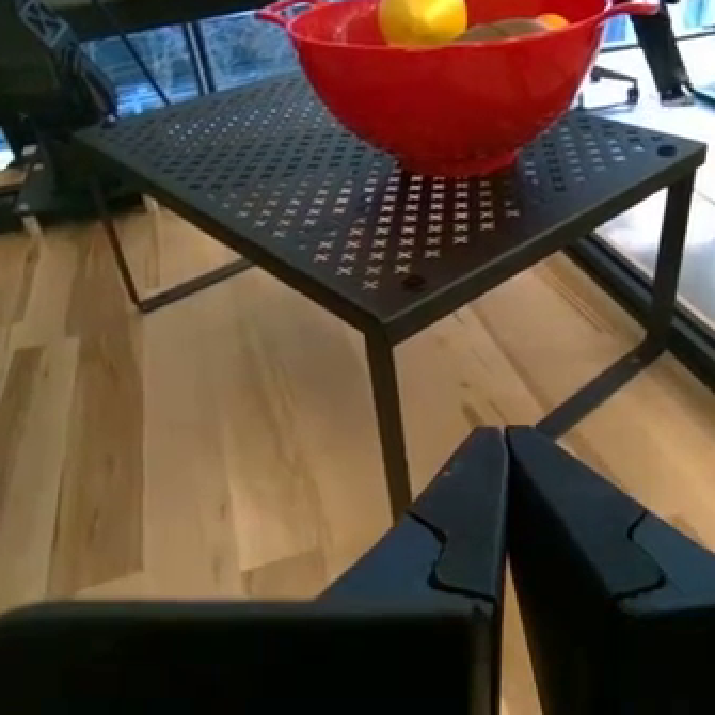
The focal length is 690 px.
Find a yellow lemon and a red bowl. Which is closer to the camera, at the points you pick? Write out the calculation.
Yellow lemon: at (421, 11), depth ≈ 32.1 cm
Red bowl: at (445, 105), depth ≈ 28.6 cm
Depths: 28.6 < 32.1
Answer: red bowl
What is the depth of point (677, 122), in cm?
316.0
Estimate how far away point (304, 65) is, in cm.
30.8
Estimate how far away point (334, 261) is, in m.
0.28
